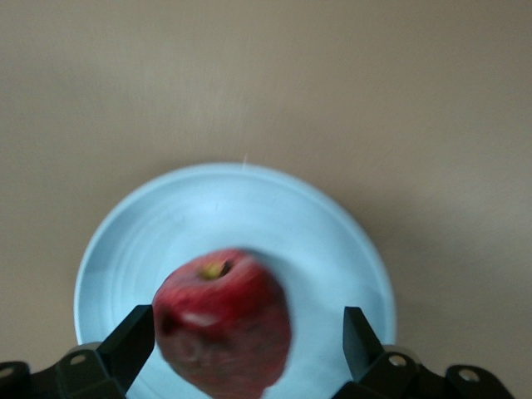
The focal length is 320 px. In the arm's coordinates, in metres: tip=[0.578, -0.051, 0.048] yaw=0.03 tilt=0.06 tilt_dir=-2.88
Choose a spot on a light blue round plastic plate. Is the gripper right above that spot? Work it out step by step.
Light blue round plastic plate: pixel (194, 211)
Where the gripper would land: (248, 324)
Gap right in the picture ≈ -0.036 m
Gap up in the picture ≈ 0.054 m
Picture right, in the arm's axes = (cos(yaw), sin(yaw)) = (cos(0.03), sin(0.03)) = (1.000, 0.030)
Picture up, in the arm's axes = (-sin(yaw), cos(yaw)) = (-0.030, 1.000)
Move = gap right × picture right + gap up × picture up = -0.036 × (1.000, 0.030) + 0.054 × (-0.030, 1.000) = (-0.038, 0.053) m
Goal = tip + move = (0.578, -0.051) + (-0.038, 0.053) = (0.540, 0.002) m
Distance to move = √((-0.038)² + 0.053²) = 0.065 m
Lined up (within 0.02 m)? 0.065 ≥ 0.02, so no
